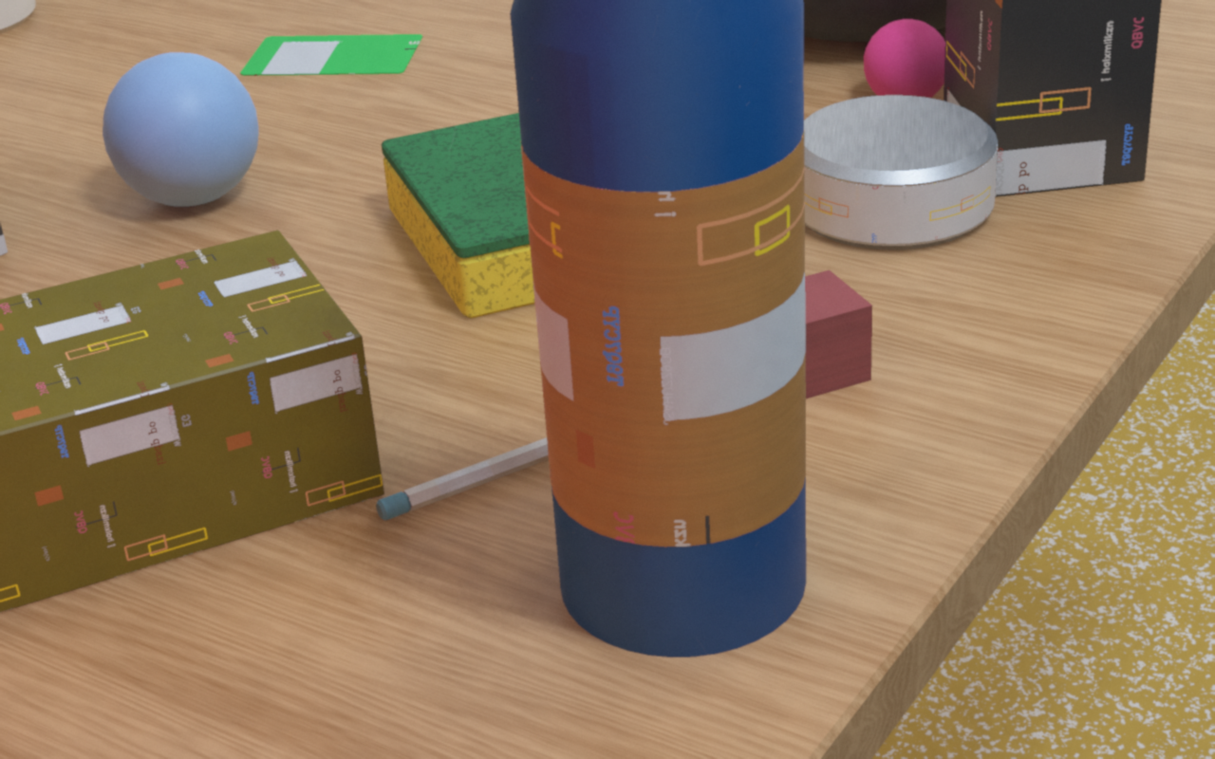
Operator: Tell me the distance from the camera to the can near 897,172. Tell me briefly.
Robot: I'd estimate 753 millimeters.
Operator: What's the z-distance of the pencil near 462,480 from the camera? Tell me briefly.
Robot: It's 635 millimeters away.
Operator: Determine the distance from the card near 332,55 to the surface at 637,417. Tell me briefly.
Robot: Straight line: 531 millimeters.
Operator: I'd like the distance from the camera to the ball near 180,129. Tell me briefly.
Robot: Looks like 803 millimeters.
